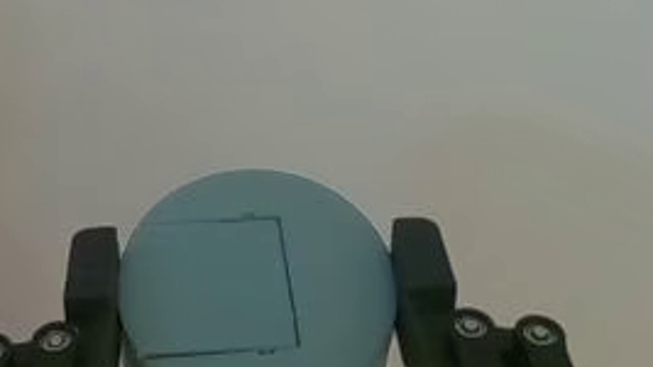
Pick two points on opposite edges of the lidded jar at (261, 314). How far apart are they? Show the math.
Real size ≈ 4.4 cm
Opposite edges: (123, 314), (394, 314)
Apparent size = 394 - 123 = 271 px
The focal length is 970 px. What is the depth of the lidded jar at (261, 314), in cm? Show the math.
Depth = focal length × real size / apparent size = 970 × 4.4 / 271 = 15.7 cm
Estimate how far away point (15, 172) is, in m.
0.410
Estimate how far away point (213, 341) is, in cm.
15.4
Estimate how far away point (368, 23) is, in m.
0.355
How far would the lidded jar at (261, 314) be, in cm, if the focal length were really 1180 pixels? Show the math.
Depth = focal length × real size / apparent size = 1180 × 4.4 / 271 = 19.2 cm
